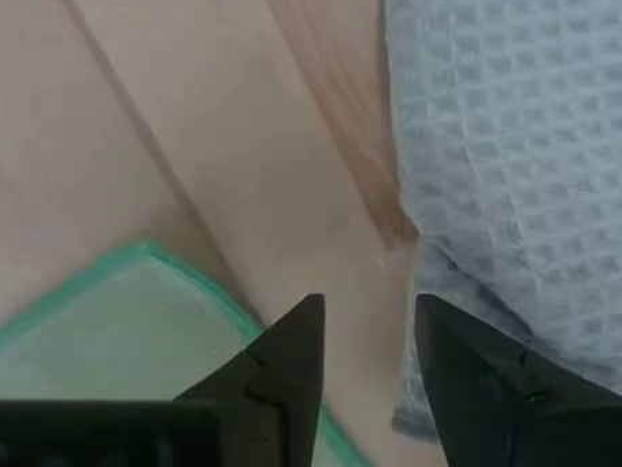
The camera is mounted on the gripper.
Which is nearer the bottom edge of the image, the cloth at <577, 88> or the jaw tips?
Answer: the jaw tips
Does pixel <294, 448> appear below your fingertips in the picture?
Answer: yes
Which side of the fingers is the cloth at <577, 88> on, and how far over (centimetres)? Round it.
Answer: 6 to the right
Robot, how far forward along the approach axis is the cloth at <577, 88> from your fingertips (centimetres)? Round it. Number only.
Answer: 3
